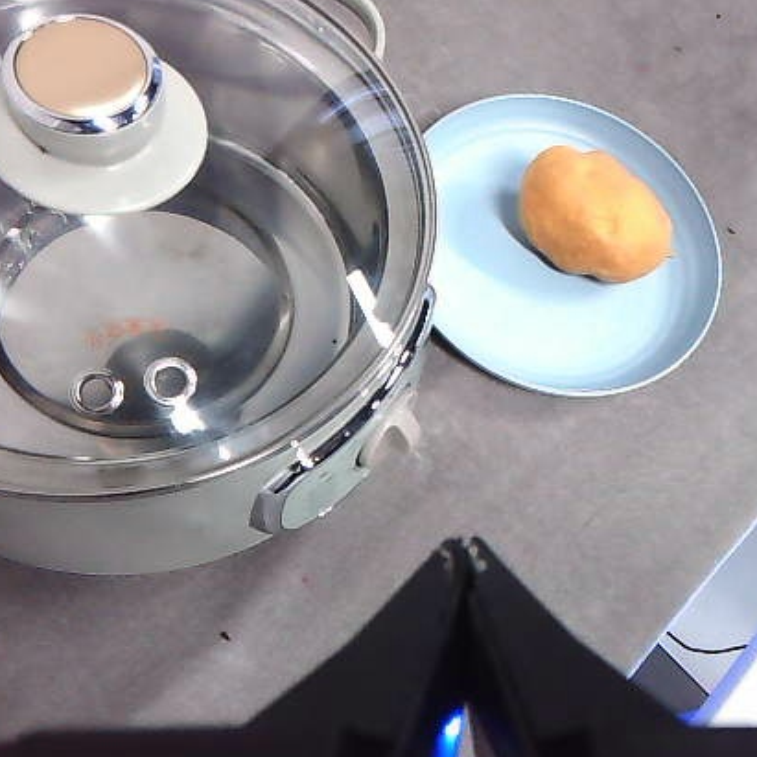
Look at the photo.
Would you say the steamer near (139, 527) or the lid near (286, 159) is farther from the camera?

The lid

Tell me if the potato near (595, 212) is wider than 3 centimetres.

Yes

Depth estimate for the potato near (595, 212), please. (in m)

Approximately 0.460 metres

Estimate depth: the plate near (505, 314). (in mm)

Approximately 482 millimetres

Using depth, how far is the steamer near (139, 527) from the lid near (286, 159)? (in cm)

Approximately 19.8 centimetres

